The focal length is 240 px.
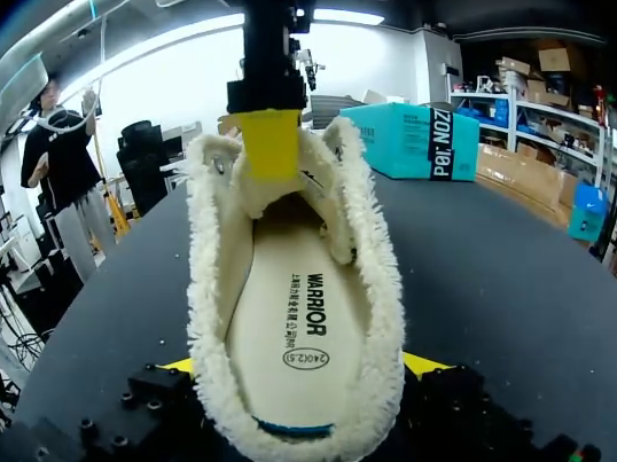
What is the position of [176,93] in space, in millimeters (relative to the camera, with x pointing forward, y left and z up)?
(2525, 1748, 1941)

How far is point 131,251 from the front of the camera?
0.24m

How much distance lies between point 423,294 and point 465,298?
0.107 ft

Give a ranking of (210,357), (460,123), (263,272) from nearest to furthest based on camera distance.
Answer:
(210,357) < (263,272) < (460,123)

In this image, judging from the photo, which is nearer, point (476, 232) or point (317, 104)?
point (476, 232)

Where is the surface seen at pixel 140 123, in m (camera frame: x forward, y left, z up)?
(1.392, 1.268, 0.886)

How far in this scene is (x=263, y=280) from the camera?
4.67 inches

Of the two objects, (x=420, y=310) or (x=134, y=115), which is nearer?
(x=420, y=310)

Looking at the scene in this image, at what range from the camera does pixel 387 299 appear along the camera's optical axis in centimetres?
7.3

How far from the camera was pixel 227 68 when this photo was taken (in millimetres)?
2551

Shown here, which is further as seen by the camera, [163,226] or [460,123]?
[460,123]

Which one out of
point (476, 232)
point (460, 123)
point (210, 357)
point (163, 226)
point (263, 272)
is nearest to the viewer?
point (210, 357)

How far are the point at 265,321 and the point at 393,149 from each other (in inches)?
15.68

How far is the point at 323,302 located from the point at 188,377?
0.07 meters

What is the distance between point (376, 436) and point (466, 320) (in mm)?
114

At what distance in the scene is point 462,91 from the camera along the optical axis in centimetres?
257.2

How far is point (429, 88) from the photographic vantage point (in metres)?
2.78

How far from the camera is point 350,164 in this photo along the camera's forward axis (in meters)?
0.10

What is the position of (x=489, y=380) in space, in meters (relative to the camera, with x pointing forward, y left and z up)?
(0.081, -0.096, -0.073)

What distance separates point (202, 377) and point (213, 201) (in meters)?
0.07

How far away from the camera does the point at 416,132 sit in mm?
384

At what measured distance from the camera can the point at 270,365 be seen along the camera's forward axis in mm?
74

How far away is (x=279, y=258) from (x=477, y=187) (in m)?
0.48
